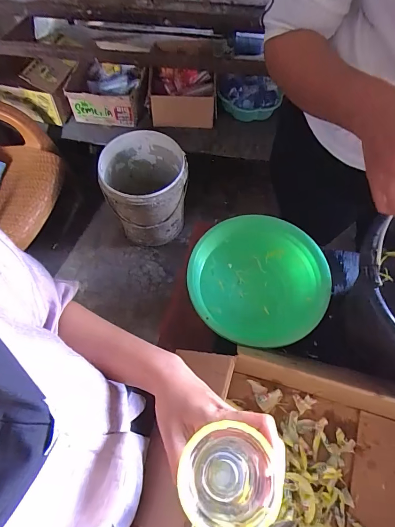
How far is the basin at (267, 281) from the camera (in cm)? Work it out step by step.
Opposite edges: (185, 279), (331, 279)
Real span ≈ 25.4 cm
Span in pixels = 331 − 185 = 146 px
Focal length ≈ 340 px
Depth = focal length × real span ÷ span in pixels = 340 × 25.4 ÷ 146 = 59.2 cm
